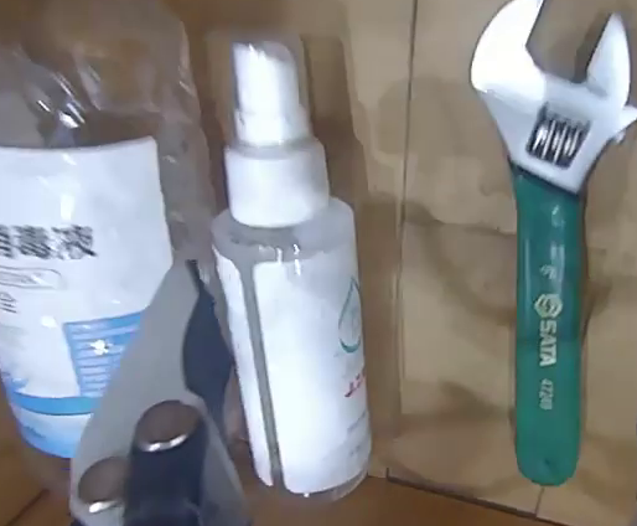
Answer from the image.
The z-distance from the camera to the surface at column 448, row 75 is 152 mm.
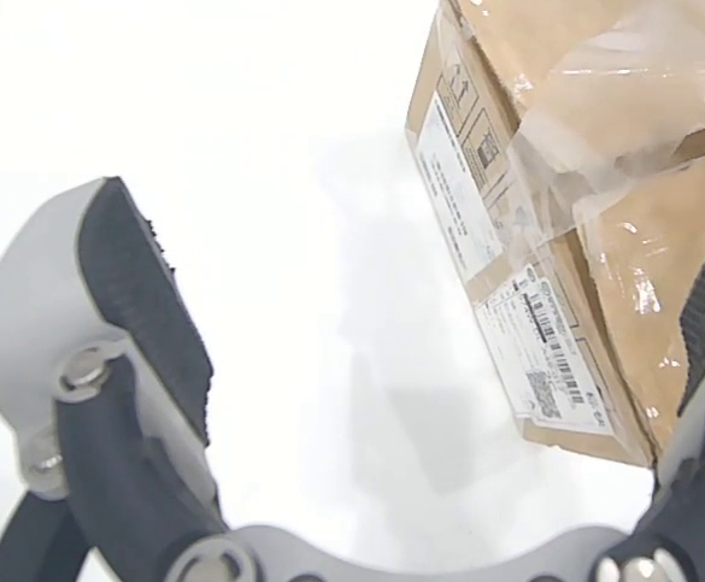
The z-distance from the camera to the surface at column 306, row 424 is 374 mm.
